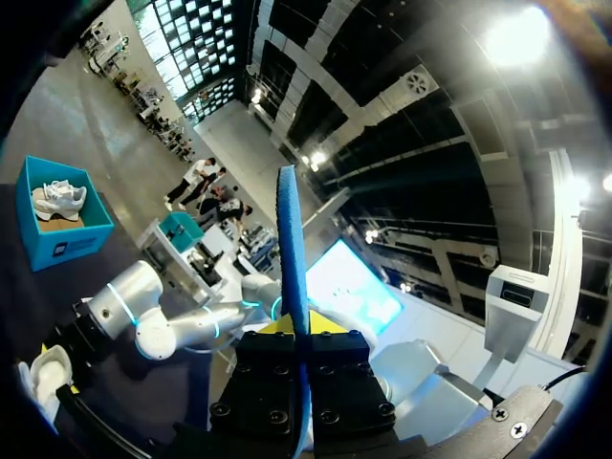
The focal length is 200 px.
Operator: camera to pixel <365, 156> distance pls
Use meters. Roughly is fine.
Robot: ~5.0 m.
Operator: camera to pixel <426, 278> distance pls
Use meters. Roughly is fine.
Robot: ~5.6 m.
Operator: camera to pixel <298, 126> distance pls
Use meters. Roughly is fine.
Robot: ~6.3 m.
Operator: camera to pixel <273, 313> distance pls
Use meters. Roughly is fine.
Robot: ~0.5 m.
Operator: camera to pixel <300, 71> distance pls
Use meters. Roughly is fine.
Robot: ~4.2 m.
